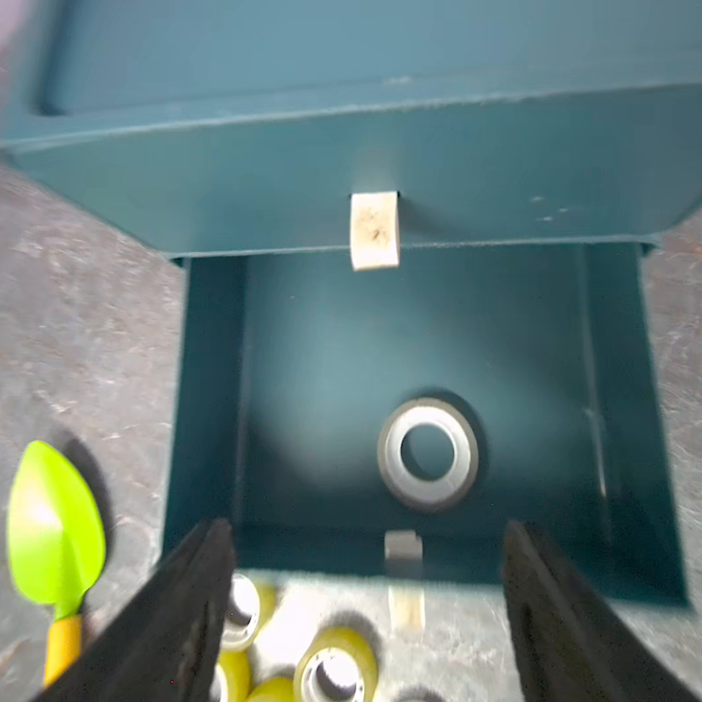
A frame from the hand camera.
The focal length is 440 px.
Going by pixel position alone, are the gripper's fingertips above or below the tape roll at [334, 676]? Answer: above
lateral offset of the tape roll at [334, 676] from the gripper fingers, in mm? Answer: 17 millimeters left
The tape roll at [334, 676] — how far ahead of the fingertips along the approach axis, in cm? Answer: roughly 8.1 centimeters
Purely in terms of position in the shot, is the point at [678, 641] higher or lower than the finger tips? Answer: lower
